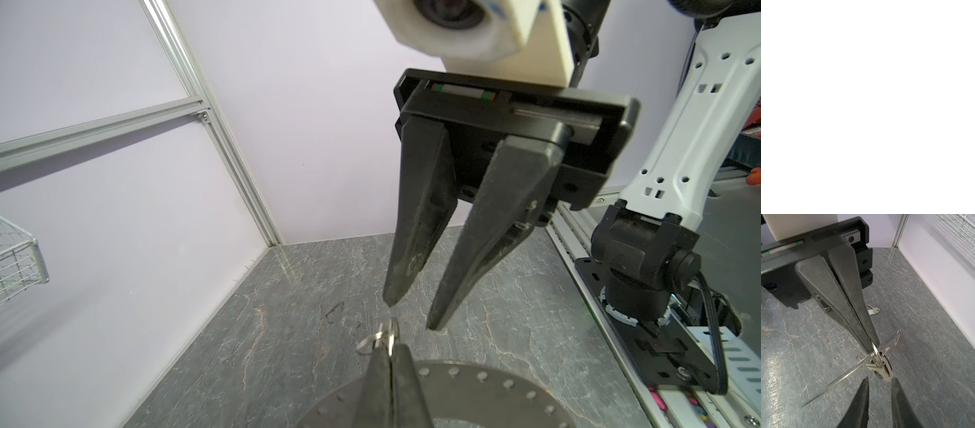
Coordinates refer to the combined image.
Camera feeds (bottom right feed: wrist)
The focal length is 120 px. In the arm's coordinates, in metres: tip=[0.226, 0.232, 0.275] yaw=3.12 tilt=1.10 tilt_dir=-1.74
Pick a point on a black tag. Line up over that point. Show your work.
Black tag: at (888, 365)
Going straight down, the gripper lands at: (850, 400)
Error right in the picture ≈ 0.008 m
Error up in the picture ≈ 0.013 m
Picture right, in the arm's axes = (cos(yaw), sin(yaw)) = (cos(3.12), sin(3.12)) = (-1.000, 0.022)
Picture up, in the arm's axes = (-sin(yaw), cos(yaw)) = (-0.022, -1.000)
Move = error right × picture right + error up × picture up = 0.008 × (-1.000, 0.022) + 0.013 × (-0.022, -1.000) = (-0.008, -0.013) m
Goal = tip + move = (0.226, 0.232) + (-0.008, -0.013) = (0.218, 0.219) m
Length of the move = √((-0.008)² + (-0.013)²) = 0.015 m
Already lined up (within 0.02 m)? 0.015 < 0.02, so yes
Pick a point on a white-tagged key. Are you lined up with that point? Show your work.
White-tagged key: at (874, 310)
Going straight down, the gripper lands at: (850, 400)
Error right in the picture ≈ 0.061 m
Error up in the picture ≈ 0.277 m
Picture right, in the arm's axes = (cos(yaw), sin(yaw)) = (cos(3.12), sin(3.12)) = (-1.000, 0.022)
Picture up, in the arm's axes = (-sin(yaw), cos(yaw)) = (-0.022, -1.000)
Move = error right × picture right + error up × picture up = 0.061 × (-1.000, 0.022) + 0.277 × (-0.022, -1.000) = (-0.067, -0.276) m
Goal = tip + move = (0.226, 0.232) + (-0.067, -0.276) = (0.159, -0.044) m
Length of the move = √((-0.067)² + (-0.276)²) = 0.284 m
Lined up (within 0.02 m)? 0.284 ≥ 0.02, so no
